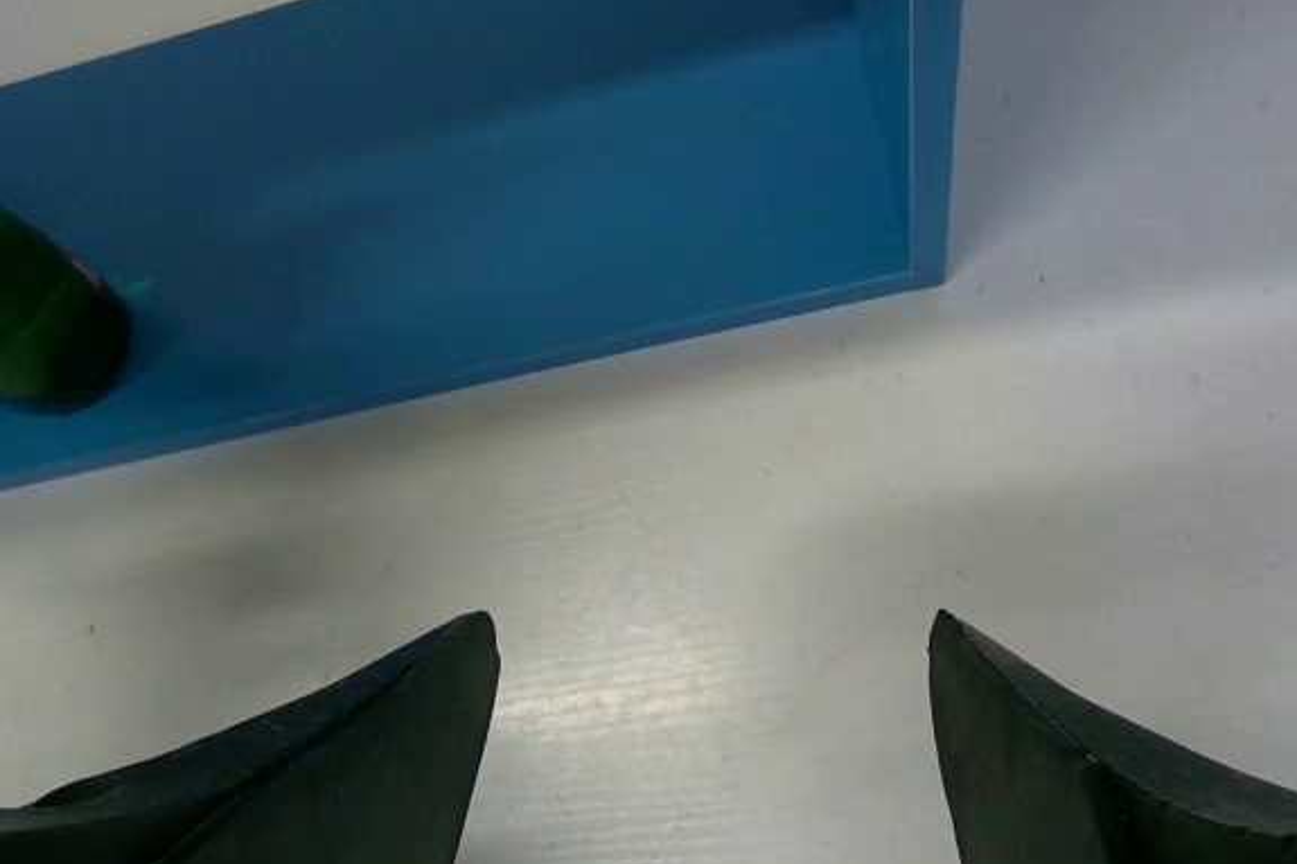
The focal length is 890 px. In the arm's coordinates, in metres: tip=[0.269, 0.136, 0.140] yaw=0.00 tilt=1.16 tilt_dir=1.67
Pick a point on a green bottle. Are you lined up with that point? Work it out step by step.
Green bottle: at (62, 321)
Spot straight below the gripper: (819, 705)
Offset right in the picture ≈ -0.272 m
Offset up in the picture ≈ 0.138 m
Picture right, in the arm's axes = (cos(yaw), sin(yaw)) = (cos(0.00), sin(0.00)) = (1.000, 0.000)
Picture up, in the arm's axes = (-sin(yaw), cos(yaw)) = (0.000, 1.000)
Move = offset right × picture right + offset up × picture up = -0.272 × (1.000, 0.000) + 0.138 × (0.000, 1.000) = (-0.272, 0.138) m
Target = tip + move = (0.269, 0.136) + (-0.272, 0.138) = (-0.003, 0.274) m
Length of the move = √((-0.272)² + 0.138²) = 0.305 m
Lined up (within 0.02 m)? 0.305 ≥ 0.02, so no
